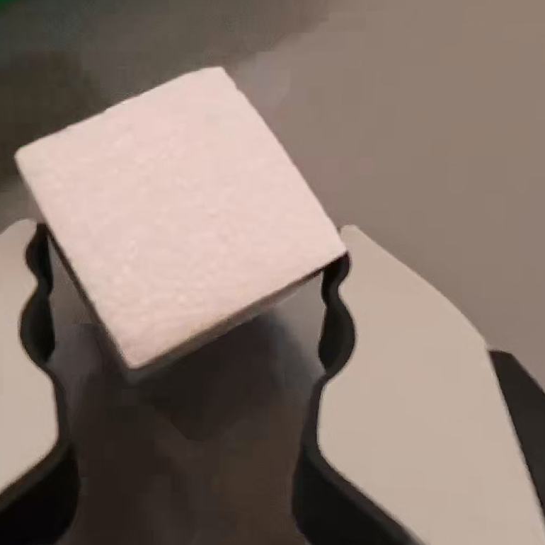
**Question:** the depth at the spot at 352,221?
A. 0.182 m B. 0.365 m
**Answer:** A.

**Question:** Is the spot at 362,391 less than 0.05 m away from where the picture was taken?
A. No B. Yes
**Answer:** A.

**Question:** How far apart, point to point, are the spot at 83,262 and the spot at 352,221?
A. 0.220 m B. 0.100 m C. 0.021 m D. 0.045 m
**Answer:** B.

